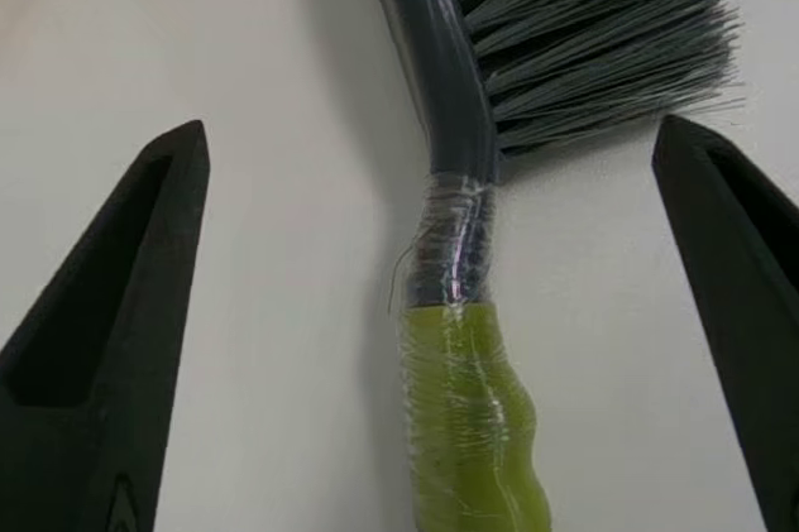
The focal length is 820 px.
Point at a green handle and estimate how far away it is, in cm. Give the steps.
Position in the image: (470, 410)
Edges: (413, 471), (529, 453)
Size in pixels = sqrt((529 - 413)^2 + (471 - 453)^2) = 117 px
True size: about 2.5 cm
Distance = focal length * true size / size in pixels = 820 * 2.5 / 117 = 17.5 cm
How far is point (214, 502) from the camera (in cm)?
19.6
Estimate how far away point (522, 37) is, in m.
0.193
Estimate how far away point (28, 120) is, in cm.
22.5
